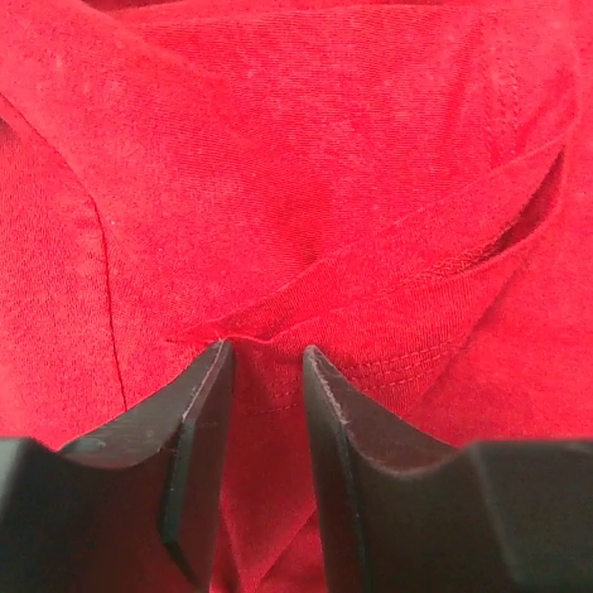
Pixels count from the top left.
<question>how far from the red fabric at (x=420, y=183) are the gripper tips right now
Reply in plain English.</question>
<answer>Something like 68 mm.</answer>
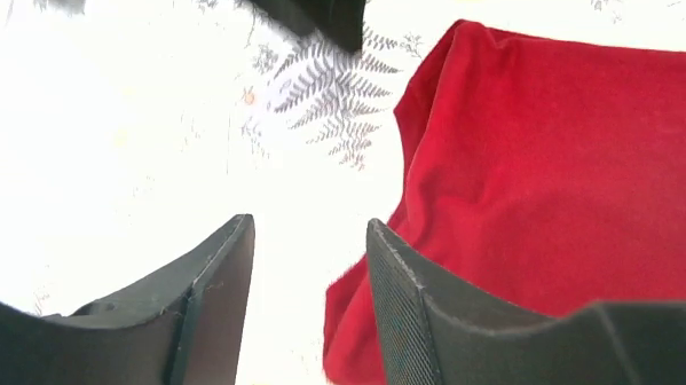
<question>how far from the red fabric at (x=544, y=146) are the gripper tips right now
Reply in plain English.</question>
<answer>Something like 180 mm.</answer>
